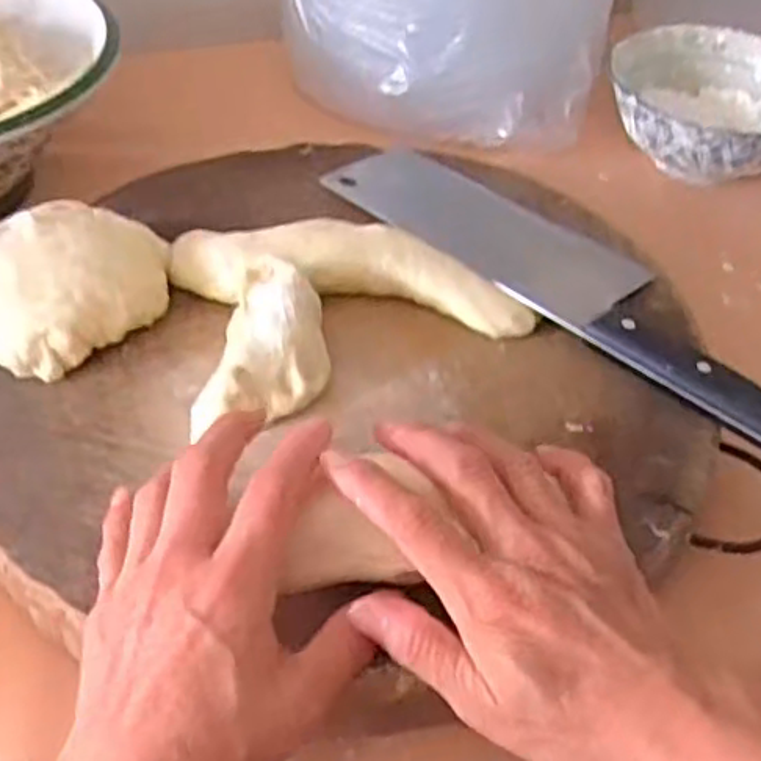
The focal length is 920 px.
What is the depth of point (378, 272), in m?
0.453
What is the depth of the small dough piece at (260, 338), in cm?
42.0
